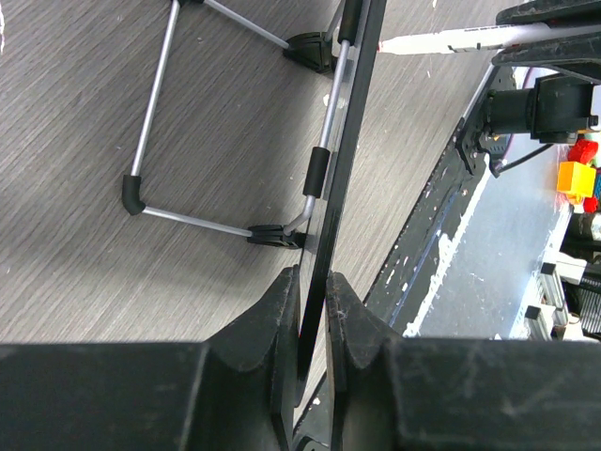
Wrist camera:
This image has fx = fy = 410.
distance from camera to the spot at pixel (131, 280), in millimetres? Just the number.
274
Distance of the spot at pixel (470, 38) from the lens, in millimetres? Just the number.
182
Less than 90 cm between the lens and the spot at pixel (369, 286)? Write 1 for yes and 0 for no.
1
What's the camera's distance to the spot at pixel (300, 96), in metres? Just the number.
0.354
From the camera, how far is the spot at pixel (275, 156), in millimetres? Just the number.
343
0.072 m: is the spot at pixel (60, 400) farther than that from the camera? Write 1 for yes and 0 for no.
0
